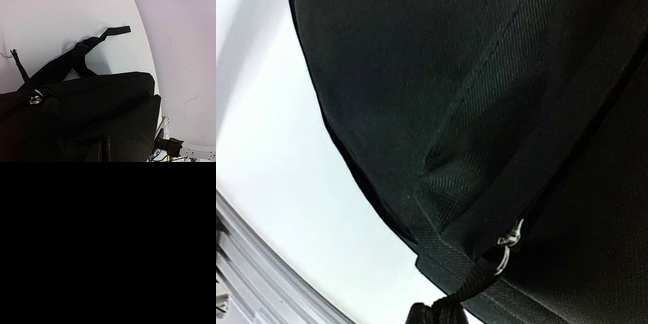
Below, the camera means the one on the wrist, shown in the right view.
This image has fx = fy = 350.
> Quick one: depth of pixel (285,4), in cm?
~33.8 cm
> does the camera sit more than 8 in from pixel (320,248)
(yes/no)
yes
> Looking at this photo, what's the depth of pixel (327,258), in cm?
~29.1 cm
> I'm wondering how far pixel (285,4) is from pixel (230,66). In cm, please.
~11.5 cm
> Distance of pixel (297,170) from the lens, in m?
~0.310 m
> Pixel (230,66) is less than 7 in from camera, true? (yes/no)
no
